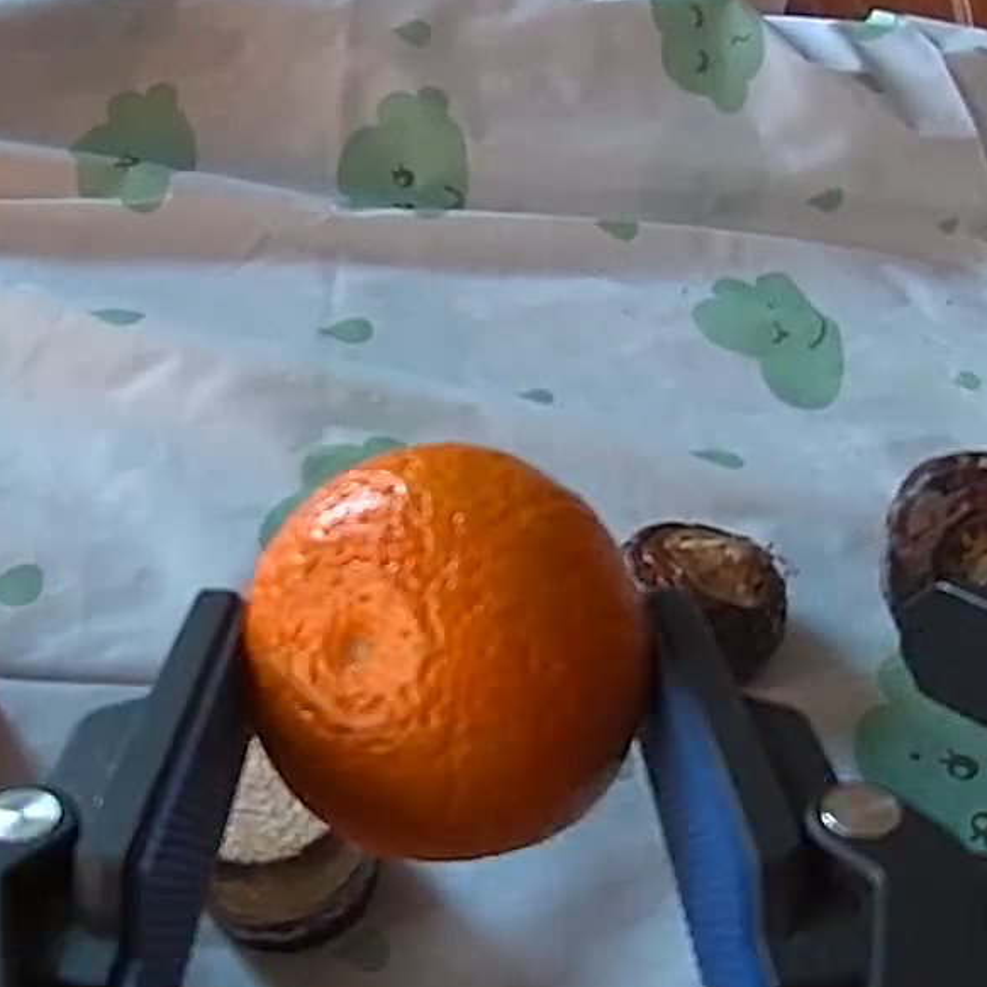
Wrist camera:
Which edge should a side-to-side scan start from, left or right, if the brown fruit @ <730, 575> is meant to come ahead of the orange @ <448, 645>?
Right.
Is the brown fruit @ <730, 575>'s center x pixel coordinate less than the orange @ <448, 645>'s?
No.
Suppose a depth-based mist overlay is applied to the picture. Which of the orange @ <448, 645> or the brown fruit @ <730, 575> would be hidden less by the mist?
The orange.
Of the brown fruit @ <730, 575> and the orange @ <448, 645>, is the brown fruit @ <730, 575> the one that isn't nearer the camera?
Yes.
